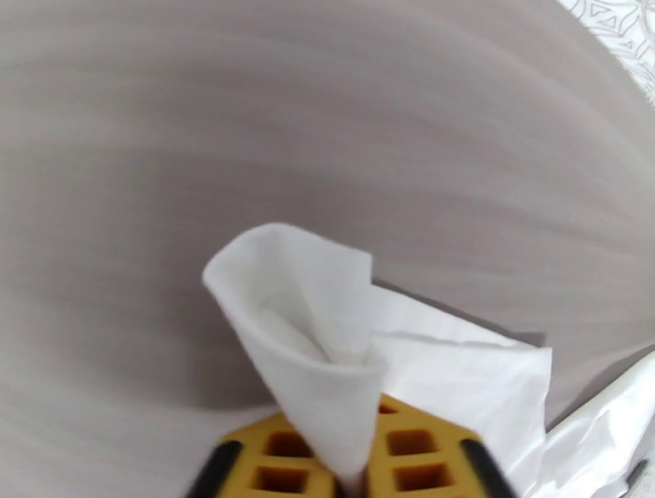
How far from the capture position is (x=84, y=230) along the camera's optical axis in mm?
70

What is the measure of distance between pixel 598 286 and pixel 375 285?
0.137m

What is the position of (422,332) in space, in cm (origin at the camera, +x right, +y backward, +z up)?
(2.6, -10.2, -2.7)

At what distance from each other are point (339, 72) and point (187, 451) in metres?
0.122

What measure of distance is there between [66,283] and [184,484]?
0.076 metres

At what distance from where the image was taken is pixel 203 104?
0.252 ft

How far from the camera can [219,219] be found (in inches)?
3.22

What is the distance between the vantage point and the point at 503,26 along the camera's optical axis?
0.339 feet

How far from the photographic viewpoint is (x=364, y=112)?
90 millimetres

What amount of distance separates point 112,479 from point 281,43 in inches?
6.01

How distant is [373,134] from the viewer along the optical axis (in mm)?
92

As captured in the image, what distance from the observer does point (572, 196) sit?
0.124m

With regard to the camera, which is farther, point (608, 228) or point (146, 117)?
point (608, 228)

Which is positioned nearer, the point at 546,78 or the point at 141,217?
the point at 141,217

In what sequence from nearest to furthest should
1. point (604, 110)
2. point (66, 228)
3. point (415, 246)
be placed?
point (66, 228)
point (415, 246)
point (604, 110)

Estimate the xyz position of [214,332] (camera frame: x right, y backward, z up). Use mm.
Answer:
(-32, -84, -23)

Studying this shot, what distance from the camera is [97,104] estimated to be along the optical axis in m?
0.067
